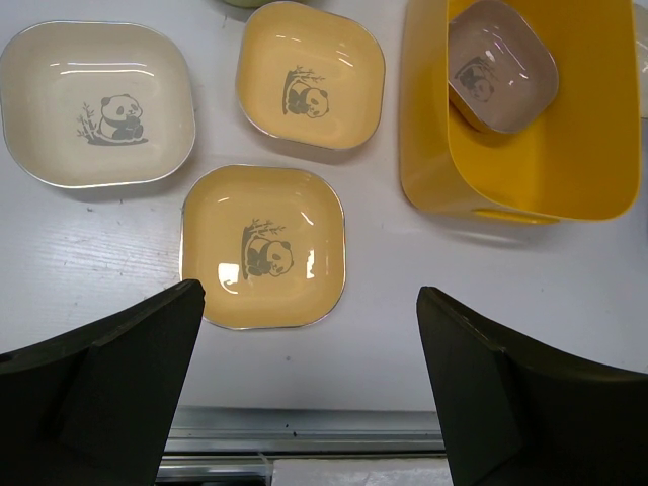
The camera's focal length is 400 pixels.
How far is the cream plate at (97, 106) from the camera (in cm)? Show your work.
True size ≈ 13.9 cm
Edges: (90, 23), (103, 184)
Size in pixels = √((103 − 90)² + (184 − 23)²) = 162 px
Distance from the camera = focal length × true size / size in pixels = 400 × 13.9 / 162 = 34.3 cm
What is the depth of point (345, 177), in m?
0.410
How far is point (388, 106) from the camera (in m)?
0.435
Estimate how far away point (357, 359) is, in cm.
38.9
